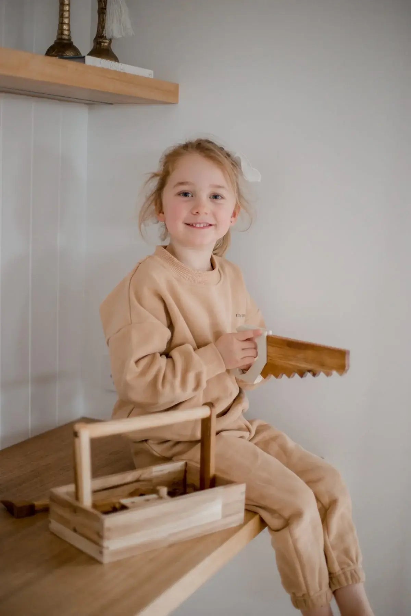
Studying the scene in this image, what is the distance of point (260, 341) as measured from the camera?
1.08m

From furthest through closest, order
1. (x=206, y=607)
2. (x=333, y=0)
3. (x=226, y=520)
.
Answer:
(x=206, y=607)
(x=333, y=0)
(x=226, y=520)

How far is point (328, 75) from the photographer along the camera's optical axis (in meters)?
1.22

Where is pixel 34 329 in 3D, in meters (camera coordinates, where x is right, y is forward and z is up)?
(-0.37, 1.38, -0.05)

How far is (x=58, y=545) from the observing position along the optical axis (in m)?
0.90

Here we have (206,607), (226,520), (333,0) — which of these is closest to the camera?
(226,520)

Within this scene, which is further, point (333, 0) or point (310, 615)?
point (333, 0)

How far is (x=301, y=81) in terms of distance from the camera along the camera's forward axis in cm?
124

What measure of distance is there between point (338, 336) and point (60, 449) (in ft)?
2.00

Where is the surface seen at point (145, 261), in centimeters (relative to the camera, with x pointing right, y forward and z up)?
(-11, 114, 8)

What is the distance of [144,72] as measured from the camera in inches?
50.9

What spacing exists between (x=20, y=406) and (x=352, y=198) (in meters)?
0.80

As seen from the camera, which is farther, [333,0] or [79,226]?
[79,226]

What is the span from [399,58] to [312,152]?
223 mm

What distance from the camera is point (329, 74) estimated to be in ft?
4.00

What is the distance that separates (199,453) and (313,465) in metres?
0.20

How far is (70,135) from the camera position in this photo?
1425mm

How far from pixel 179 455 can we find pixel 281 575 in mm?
249

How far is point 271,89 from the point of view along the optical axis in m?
1.27

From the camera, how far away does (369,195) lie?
1208 millimetres

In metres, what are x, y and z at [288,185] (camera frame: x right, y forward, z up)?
(0.16, 1.28, 0.24)

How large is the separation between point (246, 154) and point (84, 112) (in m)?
0.41
